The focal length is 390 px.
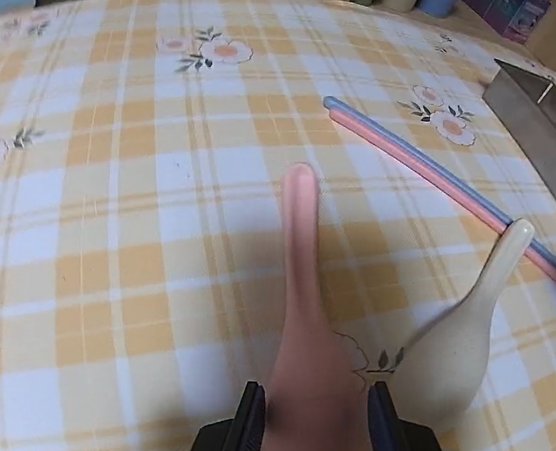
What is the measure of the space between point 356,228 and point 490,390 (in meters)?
0.10

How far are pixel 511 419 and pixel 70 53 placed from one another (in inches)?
14.22

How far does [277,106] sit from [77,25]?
202mm

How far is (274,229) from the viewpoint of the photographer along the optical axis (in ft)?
0.59

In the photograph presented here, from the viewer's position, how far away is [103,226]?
0.17 metres

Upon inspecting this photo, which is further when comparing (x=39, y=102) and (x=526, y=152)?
(x=526, y=152)

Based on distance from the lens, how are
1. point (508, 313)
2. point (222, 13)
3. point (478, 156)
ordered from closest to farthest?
1. point (508, 313)
2. point (478, 156)
3. point (222, 13)

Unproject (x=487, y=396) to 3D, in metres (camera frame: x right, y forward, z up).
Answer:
(0.096, 0.148, -0.076)

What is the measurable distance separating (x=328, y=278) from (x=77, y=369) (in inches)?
4.42

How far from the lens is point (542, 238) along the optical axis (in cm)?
22.0

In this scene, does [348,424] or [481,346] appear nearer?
[348,424]

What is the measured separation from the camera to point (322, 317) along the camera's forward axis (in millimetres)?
150

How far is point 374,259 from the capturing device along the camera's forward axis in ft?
0.59

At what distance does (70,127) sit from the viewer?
0.20 meters

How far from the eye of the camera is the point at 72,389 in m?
0.12

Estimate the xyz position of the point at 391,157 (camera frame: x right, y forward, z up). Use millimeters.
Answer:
(67, 228, 43)

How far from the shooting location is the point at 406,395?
142 millimetres

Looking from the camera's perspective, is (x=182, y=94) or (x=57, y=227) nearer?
(x=57, y=227)

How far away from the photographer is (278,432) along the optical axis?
4.69 inches

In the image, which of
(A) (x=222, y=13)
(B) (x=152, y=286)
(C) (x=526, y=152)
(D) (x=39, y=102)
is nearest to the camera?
(B) (x=152, y=286)

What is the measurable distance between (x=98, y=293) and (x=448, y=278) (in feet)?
0.54

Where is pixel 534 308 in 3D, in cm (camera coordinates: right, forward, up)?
(14.5, 18.4, -4.2)

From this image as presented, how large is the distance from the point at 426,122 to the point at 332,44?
10.8cm
